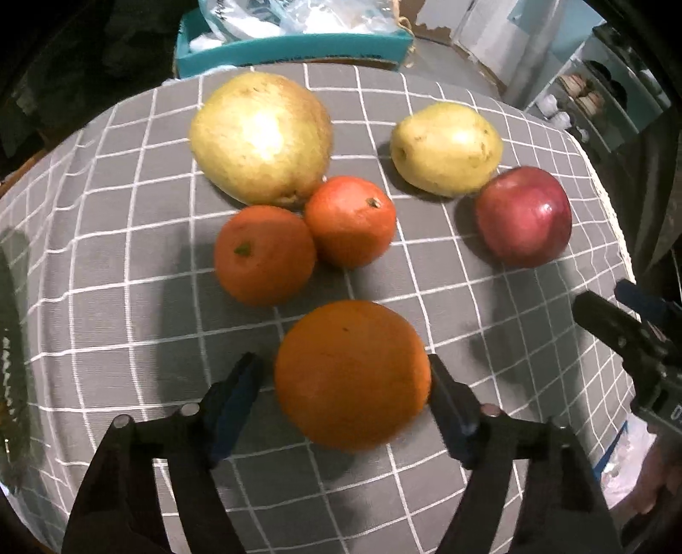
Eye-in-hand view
Q: Depth to point x=440, y=450, please.
[a] 7.7 cm [b] 4.8 cm [c] 12.3 cm [d] 3.0 cm
A: [c]
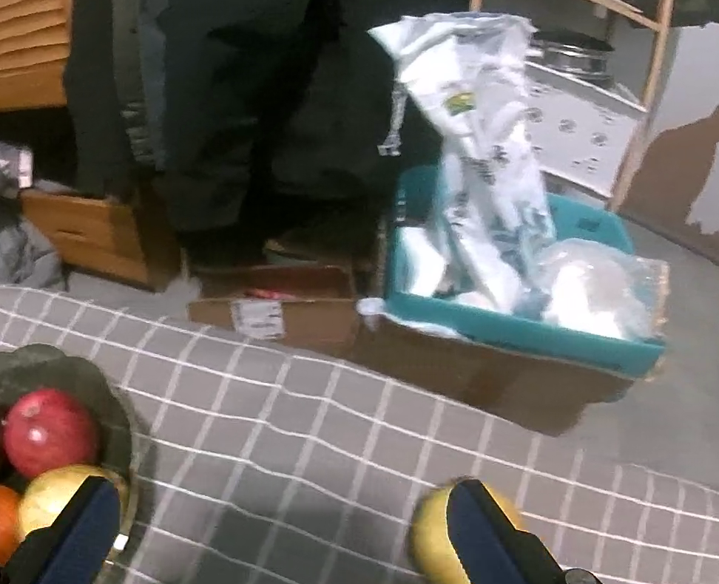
Q: Depth to point x=587, y=559, please.
[a] 27.1 cm [b] 53.6 cm [c] 105.9 cm
A: [a]
